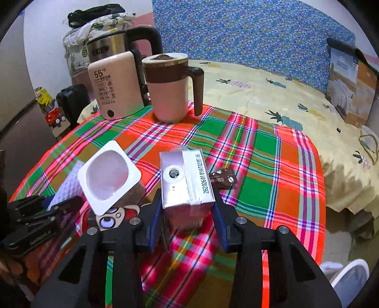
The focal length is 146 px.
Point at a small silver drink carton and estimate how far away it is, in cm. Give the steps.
Pixel: (186, 182)
Edge pixels: (161, 190), (211, 184)
Span in pixels = sqrt((211 - 161)^2 + (190 - 184)^2) = 50 px
Physical span ≈ 3.8 cm
Depth = focal length * physical span / span in pixels = 146 * 3.8 / 50 = 11.1 cm
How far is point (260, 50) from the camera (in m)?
0.831
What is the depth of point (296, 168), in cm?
19.6
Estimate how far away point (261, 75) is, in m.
0.868
